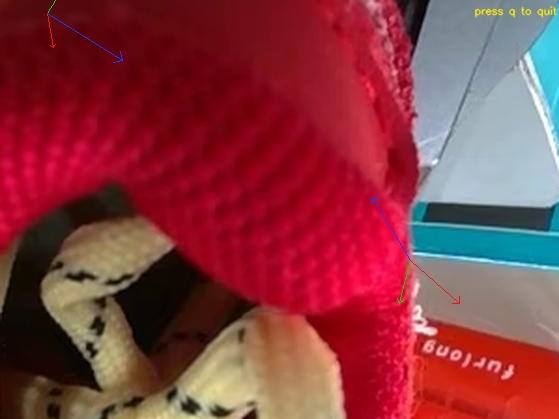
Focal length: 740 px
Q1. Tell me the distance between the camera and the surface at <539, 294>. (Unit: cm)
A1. Approximately 35.6 cm.

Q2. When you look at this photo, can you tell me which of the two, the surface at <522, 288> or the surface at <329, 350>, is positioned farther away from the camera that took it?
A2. The surface at <522, 288>.

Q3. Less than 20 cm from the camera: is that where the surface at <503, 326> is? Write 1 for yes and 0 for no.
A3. 0

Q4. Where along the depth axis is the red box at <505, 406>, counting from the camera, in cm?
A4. Approximately 36.3 cm.

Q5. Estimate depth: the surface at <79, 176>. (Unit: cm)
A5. Approximately 5.3 cm.

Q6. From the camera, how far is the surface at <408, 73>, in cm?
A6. Approximately 6.5 cm.

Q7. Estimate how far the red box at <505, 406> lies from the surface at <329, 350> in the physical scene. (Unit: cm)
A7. Approximately 33.0 cm.

